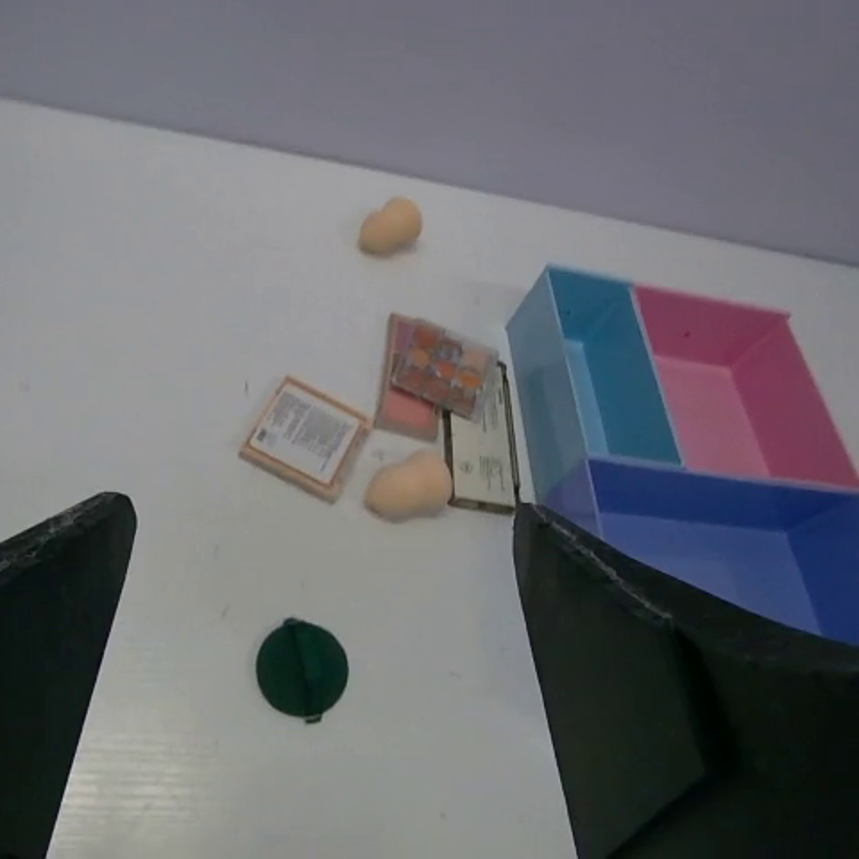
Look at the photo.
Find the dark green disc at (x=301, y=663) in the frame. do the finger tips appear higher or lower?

Higher.

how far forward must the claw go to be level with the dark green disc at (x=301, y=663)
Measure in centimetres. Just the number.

7.1

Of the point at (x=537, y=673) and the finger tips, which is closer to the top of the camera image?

The finger tips.

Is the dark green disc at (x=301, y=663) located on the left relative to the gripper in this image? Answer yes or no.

Yes.

